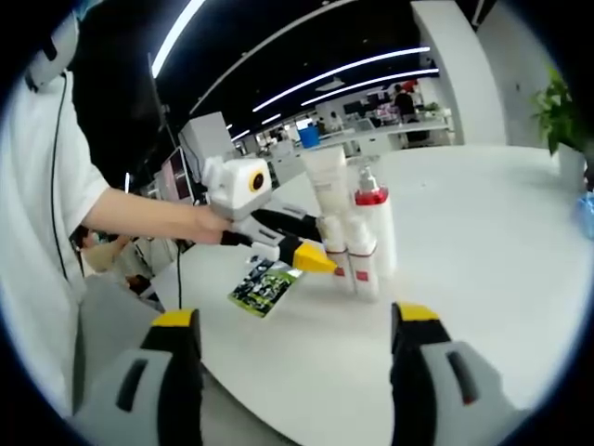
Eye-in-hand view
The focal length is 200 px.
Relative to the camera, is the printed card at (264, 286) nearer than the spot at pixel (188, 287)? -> Yes.
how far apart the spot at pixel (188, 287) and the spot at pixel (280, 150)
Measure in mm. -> About 3156 millimeters.
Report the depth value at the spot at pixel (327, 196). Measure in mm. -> About 244 millimeters.
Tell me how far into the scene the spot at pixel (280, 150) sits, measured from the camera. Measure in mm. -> About 3233 millimeters.
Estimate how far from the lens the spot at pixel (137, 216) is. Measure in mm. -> About 213 millimeters.
